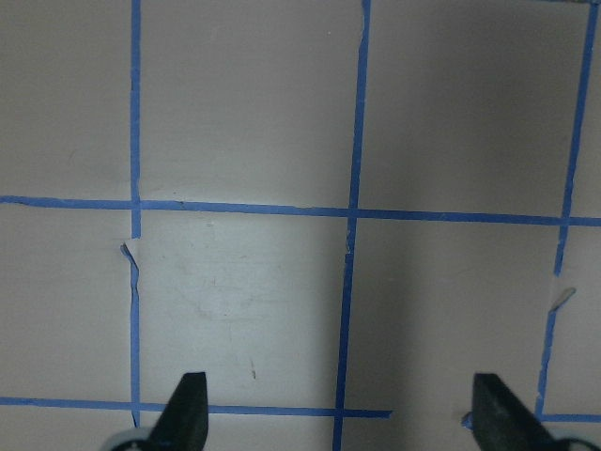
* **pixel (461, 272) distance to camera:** 500 mm
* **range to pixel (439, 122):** 477 mm
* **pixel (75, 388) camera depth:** 513 mm
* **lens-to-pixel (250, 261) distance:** 495 mm
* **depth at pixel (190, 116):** 473 mm
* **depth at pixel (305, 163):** 481 mm
